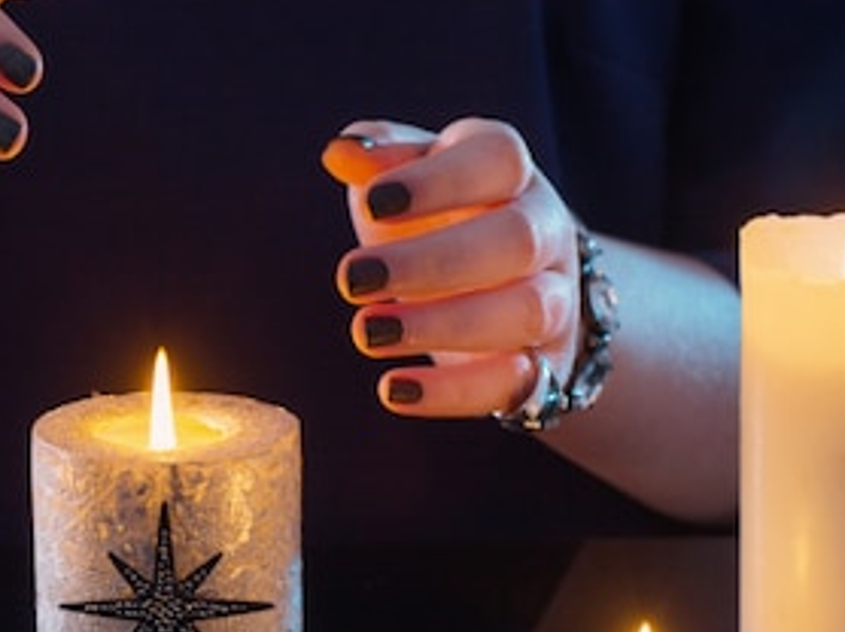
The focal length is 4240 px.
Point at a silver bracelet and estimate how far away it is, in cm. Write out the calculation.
Pixel: (585, 360)
Edges: (542, 429), (597, 238)
Span in pixels = √((597 − 542)² + (429 − 238)²) = 199 px
True span ≈ 6.1 cm
Distance from the camera = focal length × true span ÷ span in pixels = 4240 × 6.1 ÷ 199 = 130.0 cm
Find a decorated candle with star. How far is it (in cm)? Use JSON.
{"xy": [168, 563], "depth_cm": 116.4}
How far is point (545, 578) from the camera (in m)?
1.32
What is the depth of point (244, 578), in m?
1.17
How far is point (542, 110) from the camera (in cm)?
151.2
